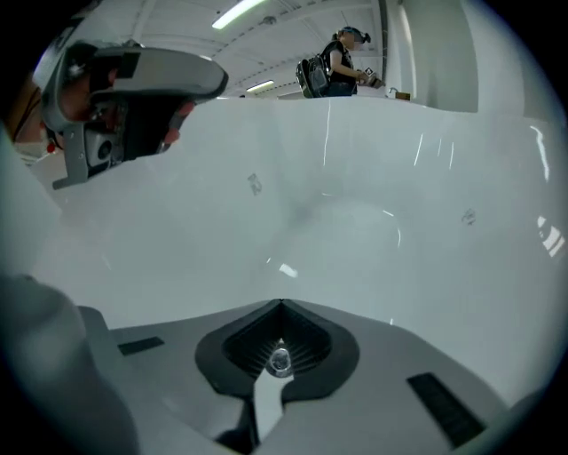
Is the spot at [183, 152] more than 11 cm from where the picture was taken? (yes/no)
Yes
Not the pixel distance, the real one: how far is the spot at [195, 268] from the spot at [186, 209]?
12.6 cm
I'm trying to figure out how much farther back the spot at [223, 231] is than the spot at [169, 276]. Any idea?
8.8 cm
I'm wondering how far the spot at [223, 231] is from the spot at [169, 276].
15.0 cm
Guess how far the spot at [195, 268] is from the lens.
25.5 cm
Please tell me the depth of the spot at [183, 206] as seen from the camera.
22.6 cm
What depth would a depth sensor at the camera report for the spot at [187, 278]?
24.1 cm
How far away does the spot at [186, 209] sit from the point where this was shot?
23.2 cm
